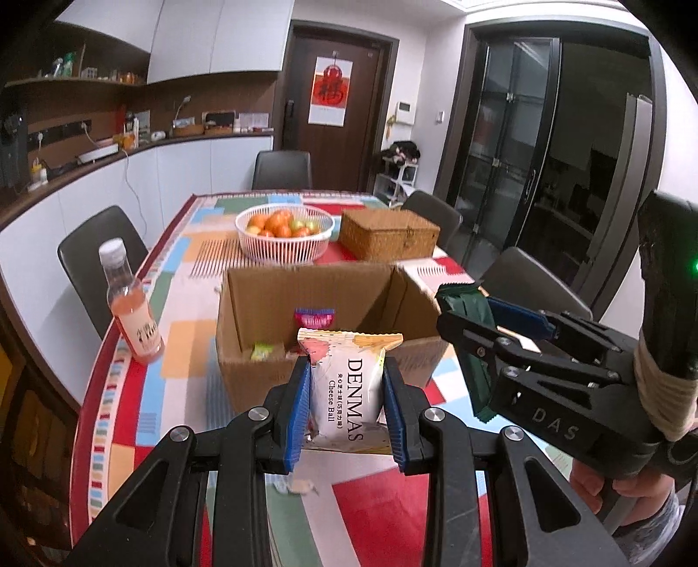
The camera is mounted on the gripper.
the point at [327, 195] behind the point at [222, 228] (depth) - 0.41 meters
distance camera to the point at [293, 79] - 1.74 meters
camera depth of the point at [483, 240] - 1.70 meters
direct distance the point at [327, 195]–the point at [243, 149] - 1.00 meters
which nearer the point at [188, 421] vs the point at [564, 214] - the point at [188, 421]
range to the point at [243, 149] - 1.63 meters
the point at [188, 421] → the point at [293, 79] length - 2.53 meters
